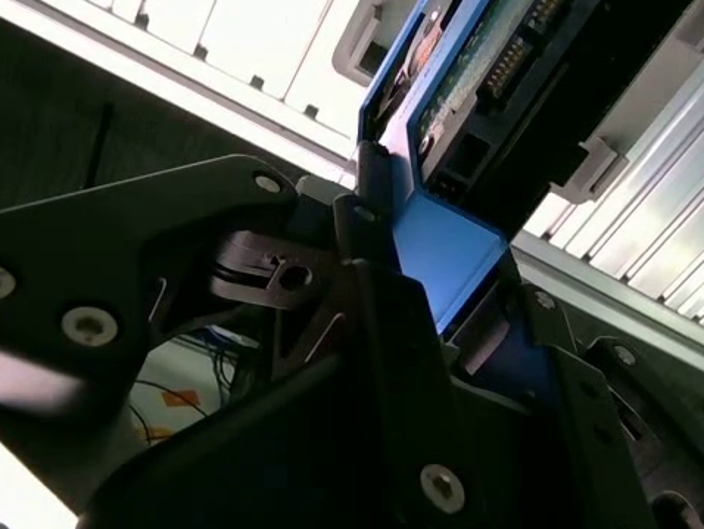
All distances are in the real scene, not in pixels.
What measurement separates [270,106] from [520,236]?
8.14 inches

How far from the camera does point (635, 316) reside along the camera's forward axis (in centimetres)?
47.3

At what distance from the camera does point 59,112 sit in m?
1.27

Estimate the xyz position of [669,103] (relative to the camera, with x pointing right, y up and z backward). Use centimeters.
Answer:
(21.5, 10.9, -37.9)

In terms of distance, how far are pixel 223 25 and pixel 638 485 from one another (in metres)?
0.36

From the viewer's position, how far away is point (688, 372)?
61.99 inches

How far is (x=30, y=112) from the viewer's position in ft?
4.18

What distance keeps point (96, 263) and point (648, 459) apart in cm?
9.9

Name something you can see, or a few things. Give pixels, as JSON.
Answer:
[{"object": "disk", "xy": [529, 2]}]

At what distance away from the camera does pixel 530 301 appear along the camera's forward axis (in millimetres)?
121

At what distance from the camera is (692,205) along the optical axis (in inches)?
16.46

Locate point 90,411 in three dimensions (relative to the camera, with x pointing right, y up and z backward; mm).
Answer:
(-30, -17, -70)

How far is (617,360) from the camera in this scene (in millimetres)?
116

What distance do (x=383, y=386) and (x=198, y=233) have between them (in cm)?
4.1

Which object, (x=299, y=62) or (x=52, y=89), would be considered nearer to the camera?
(x=299, y=62)

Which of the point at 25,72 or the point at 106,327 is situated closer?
the point at 106,327

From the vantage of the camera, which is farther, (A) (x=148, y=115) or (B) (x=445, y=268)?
(A) (x=148, y=115)

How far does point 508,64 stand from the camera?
11.2 cm
